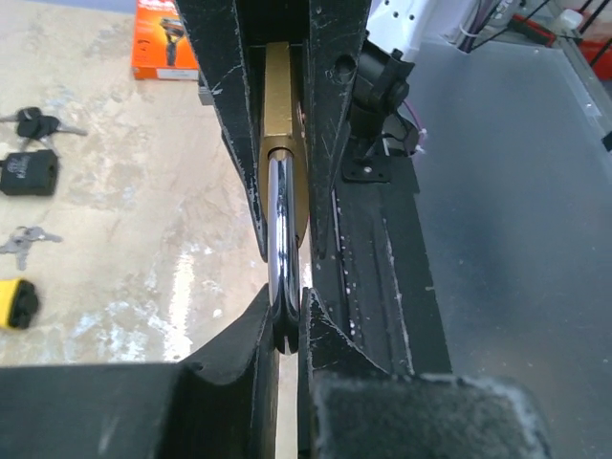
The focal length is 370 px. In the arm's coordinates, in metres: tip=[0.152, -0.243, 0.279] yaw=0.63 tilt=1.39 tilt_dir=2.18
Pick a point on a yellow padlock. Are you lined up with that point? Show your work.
Yellow padlock: at (17, 292)
Spot straight below the gripper: (291, 294)
Error right in the picture ≈ -0.247 m
Error up in the picture ≈ 0.080 m
Picture right, in the arm's axes = (cos(yaw), sin(yaw)) = (cos(0.63), sin(0.63)) = (0.808, 0.589)
Picture up, in the arm's axes = (-sin(yaw), cos(yaw)) = (-0.589, 0.808)
Move = error right * picture right + error up * picture up = -0.247 * (0.808, 0.589) + 0.080 * (-0.589, 0.808) = (-0.247, -0.081) m
Target = tip + move = (0.152, -0.243) + (-0.247, -0.081) = (-0.095, -0.324) m
Length of the move = sqrt((-0.247)^2 + (-0.081)^2) = 0.260 m
Lined up (within 0.02 m)? 0.260 >= 0.02, so no
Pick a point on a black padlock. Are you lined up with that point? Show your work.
Black padlock: at (29, 171)
Spot straight below the gripper: (291, 294)
Error right in the picture ≈ -0.288 m
Error up in the picture ≈ 0.223 m
Picture right, in the arm's axes = (cos(yaw), sin(yaw)) = (cos(0.63), sin(0.63)) = (0.808, 0.589)
Picture up, in the arm's axes = (-sin(yaw), cos(yaw)) = (-0.589, 0.808)
Move = error right * picture right + error up * picture up = -0.288 * (0.808, 0.589) + 0.223 * (-0.589, 0.808) = (-0.364, 0.011) m
Target = tip + move = (0.152, -0.243) + (-0.364, 0.011) = (-0.212, -0.232) m
Length of the move = sqrt((-0.364)^2 + 0.011^2) = 0.364 m
Lined up (within 0.02 m)? 0.364 >= 0.02, so no
